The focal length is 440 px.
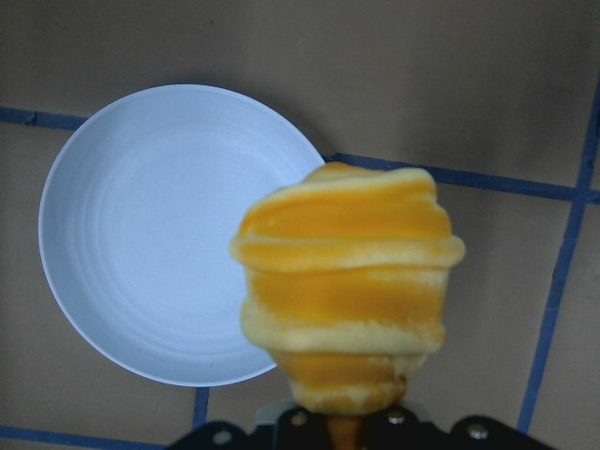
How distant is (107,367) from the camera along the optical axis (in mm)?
324

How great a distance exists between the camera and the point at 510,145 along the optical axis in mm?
297

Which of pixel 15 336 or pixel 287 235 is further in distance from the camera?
pixel 15 336

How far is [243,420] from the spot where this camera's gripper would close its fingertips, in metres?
0.20

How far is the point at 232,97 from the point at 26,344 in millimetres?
237

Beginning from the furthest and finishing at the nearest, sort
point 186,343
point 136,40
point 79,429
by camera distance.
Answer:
point 79,429
point 186,343
point 136,40

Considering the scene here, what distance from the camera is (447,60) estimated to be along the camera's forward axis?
0.29 m

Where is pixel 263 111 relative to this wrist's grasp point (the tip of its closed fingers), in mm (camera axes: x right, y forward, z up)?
(-35, 107, 127)

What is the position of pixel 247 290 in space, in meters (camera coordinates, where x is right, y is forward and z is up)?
(-0.015, 0.119, -0.018)

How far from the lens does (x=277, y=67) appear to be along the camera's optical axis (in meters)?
0.29

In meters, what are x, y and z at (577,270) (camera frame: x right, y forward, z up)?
(0.198, 0.311, -0.033)

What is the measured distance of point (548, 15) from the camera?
0.930ft

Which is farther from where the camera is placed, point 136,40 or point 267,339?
point 136,40

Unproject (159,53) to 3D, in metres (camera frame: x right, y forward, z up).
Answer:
(-0.094, 0.288, 0.113)

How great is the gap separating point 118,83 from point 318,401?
0.26 m

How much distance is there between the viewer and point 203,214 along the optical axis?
30.0 centimetres

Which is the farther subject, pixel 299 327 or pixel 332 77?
pixel 332 77

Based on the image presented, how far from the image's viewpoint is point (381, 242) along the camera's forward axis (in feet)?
0.35

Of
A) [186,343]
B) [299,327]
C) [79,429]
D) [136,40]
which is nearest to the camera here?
[299,327]

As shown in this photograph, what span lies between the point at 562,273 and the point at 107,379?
342 mm

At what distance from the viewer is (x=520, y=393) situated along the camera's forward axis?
32.7 centimetres

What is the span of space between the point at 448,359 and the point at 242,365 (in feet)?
0.49

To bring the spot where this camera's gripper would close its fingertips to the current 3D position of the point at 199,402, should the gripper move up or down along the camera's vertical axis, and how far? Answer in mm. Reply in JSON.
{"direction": "down", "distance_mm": 76}

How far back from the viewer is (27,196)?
30.3 cm

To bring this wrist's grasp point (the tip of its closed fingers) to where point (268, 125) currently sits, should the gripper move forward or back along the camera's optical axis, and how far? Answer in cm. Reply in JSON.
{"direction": "forward", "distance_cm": 11.5}

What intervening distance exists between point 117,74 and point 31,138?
0.07 m

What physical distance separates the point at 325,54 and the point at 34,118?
0.20 m
